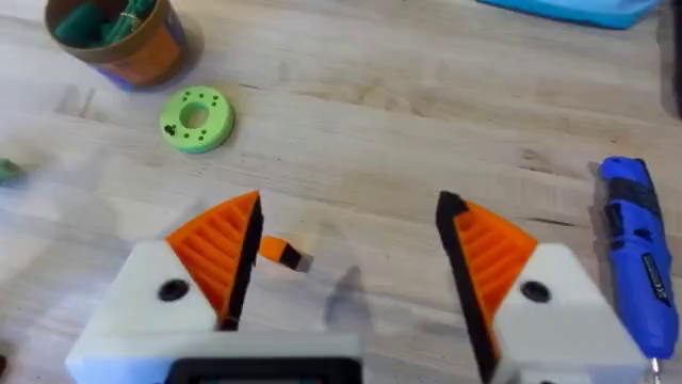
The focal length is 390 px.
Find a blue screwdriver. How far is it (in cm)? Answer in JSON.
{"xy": [637, 256], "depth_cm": 38.3}
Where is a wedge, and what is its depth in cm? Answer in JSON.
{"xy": [279, 253], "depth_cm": 36.5}
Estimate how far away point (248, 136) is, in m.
0.49
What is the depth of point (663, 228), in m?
0.40
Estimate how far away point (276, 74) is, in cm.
52.3
